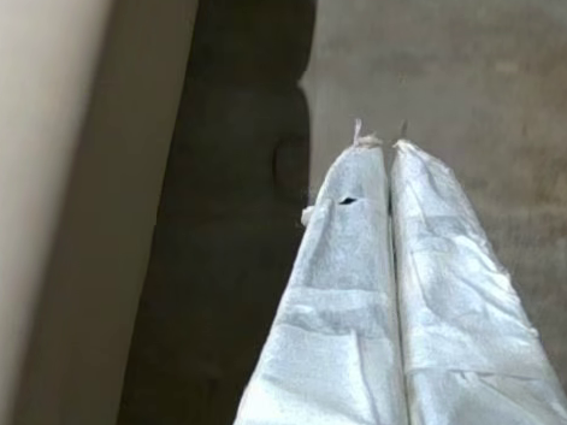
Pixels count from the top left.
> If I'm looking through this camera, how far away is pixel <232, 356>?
Close to 76.1 cm.
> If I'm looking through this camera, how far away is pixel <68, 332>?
Close to 39.0 cm.
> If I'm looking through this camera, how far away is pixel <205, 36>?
Close to 97.6 cm.
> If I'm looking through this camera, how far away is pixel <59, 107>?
Close to 37.9 cm.
